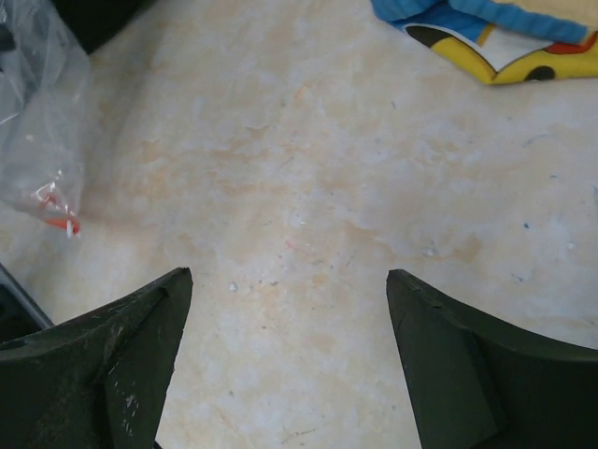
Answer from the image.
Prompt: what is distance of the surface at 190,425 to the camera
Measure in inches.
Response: 13 inches

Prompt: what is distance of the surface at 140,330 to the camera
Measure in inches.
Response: 4 inches

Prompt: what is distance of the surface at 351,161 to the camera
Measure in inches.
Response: 12 inches

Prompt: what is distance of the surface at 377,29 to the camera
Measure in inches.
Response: 12 inches

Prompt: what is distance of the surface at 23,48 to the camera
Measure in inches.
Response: 12 inches

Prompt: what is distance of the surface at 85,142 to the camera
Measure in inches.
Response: 19 inches

